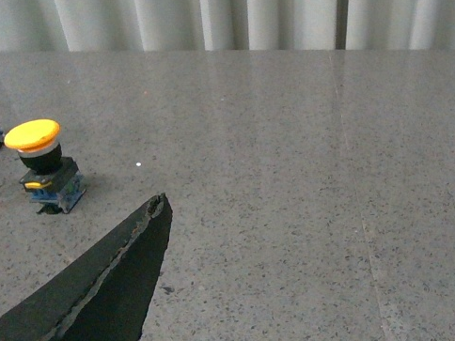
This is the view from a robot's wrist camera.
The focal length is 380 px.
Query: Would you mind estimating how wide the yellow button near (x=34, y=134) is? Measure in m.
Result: 0.038 meters
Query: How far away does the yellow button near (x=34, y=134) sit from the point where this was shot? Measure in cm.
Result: 29.3 centimeters
